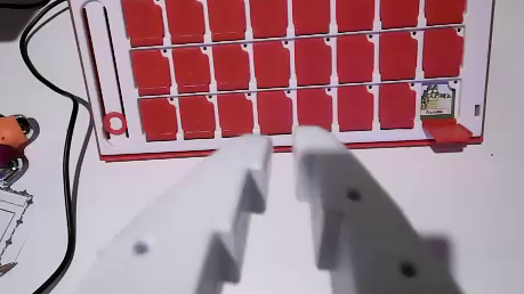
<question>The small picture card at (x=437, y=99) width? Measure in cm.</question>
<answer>2.4</answer>
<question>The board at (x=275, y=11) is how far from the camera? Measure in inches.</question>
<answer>11.4</answer>
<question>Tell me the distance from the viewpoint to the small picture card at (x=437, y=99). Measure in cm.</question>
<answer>30.3</answer>
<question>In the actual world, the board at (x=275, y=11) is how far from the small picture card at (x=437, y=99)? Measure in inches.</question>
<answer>5.6</answer>
